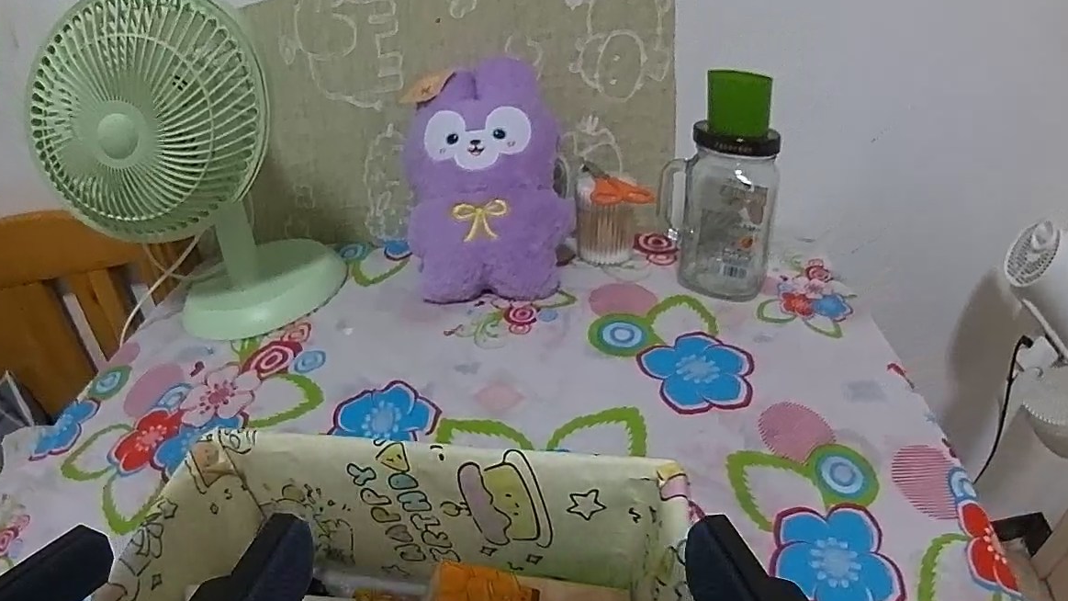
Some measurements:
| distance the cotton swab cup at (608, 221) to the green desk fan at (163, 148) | 38.0 centimetres. |
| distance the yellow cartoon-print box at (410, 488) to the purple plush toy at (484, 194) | 30.1 centimetres. |
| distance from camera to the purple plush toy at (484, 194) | 44.9 centimetres. |
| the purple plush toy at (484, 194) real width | 12.8 centimetres. |
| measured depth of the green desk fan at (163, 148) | 33.5 centimetres. |
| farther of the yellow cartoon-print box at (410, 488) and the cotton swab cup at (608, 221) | The cotton swab cup. |
